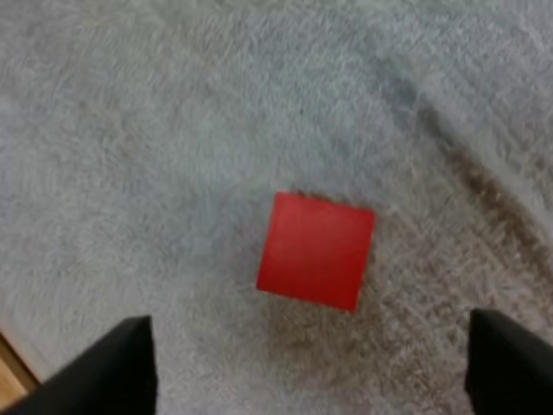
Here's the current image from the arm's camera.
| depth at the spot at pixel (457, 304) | 0.227 m. |
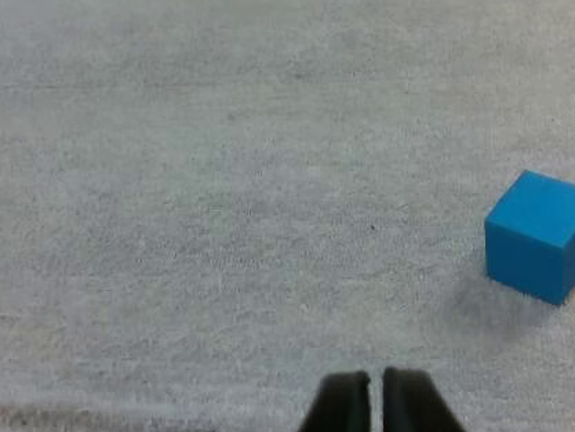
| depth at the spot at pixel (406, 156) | 0.473 m. |
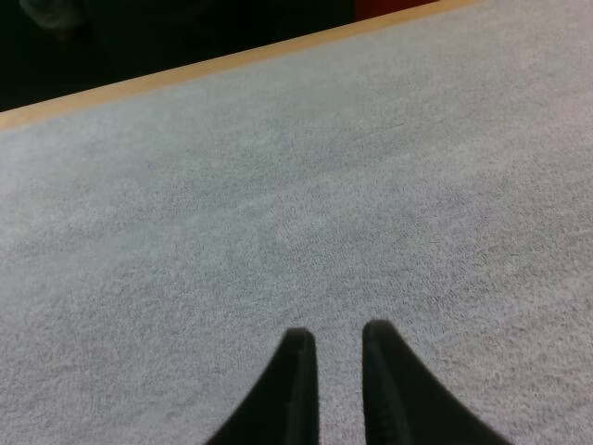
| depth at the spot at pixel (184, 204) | 0.315 m. |
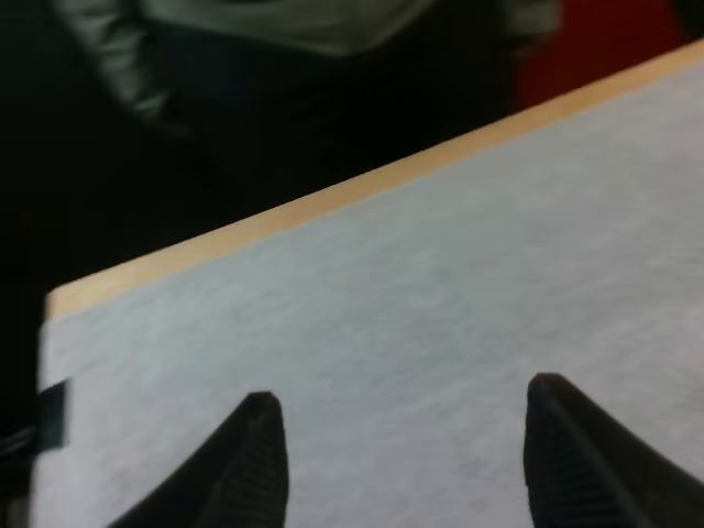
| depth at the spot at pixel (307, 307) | 0.532 m. |
